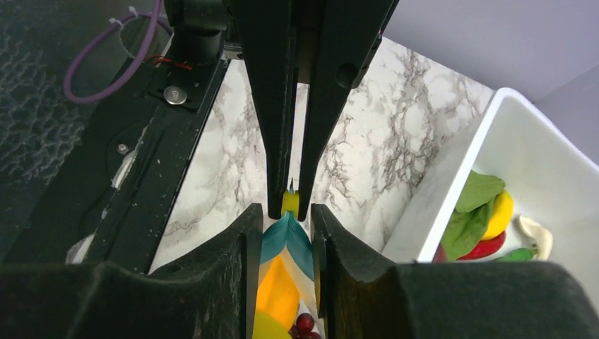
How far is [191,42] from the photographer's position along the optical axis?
1.356 ft

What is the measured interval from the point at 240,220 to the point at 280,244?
2.9cm

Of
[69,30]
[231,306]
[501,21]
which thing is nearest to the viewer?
[231,306]

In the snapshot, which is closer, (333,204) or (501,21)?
(333,204)

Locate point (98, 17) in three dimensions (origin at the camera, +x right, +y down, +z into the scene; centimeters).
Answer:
(-28.7, -21.8, 42.7)

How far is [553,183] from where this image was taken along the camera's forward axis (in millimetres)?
516

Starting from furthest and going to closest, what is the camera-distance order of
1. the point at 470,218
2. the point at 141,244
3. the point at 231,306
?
the point at 470,218, the point at 141,244, the point at 231,306

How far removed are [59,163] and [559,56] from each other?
94.5cm

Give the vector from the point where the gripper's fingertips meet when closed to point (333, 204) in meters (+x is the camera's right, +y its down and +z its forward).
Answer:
(0.052, 0.029, 0.296)

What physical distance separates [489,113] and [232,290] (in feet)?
1.502

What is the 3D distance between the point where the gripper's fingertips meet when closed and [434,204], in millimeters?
264

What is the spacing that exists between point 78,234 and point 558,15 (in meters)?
0.878

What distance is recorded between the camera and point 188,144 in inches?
15.92

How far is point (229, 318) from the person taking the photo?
72 millimetres

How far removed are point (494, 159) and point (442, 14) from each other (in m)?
0.325

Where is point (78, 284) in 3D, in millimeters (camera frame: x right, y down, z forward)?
(-24, 12, 32)

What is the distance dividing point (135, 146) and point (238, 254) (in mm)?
346

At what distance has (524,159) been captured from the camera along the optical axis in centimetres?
51.9

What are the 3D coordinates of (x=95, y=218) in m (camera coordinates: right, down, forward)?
(-0.225, 0.051, 0.331)

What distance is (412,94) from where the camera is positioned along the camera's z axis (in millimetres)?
609

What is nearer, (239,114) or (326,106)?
(326,106)

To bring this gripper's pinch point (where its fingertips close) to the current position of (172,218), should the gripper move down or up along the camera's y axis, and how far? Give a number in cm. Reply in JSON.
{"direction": "down", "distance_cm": 3.7}

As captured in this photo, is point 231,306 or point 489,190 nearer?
point 231,306

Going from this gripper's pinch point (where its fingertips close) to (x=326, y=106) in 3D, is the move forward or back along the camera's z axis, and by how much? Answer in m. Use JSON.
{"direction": "back", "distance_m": 0.028}

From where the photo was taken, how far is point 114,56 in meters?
0.412

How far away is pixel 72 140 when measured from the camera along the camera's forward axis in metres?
0.353

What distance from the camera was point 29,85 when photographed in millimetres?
360
